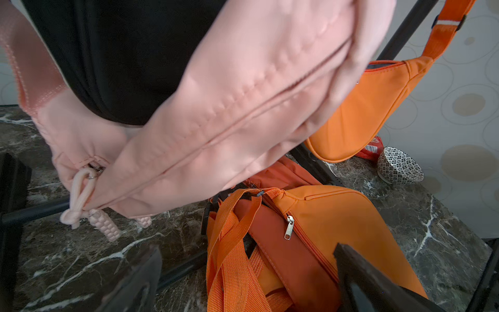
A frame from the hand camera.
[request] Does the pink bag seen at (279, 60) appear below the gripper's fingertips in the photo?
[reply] No.
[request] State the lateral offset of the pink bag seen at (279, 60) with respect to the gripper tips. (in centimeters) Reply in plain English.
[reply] To line the gripper up with the pink bag seen at (279, 60), it needs to move 1.2 centimeters right.
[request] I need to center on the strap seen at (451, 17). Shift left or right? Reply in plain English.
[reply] With the gripper as reference, the strap seen at (451, 17) sits to the right.
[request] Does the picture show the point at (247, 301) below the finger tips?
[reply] Yes.
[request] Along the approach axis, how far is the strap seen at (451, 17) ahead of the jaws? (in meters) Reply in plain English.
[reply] Only counting the approach direction, the strap seen at (451, 17) is forward of the fingertip plane by 0.220 meters.
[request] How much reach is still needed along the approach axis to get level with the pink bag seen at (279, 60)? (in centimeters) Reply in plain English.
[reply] For the fingertips to be even with the pink bag seen at (279, 60), the arm must advance 1.1 centimeters.
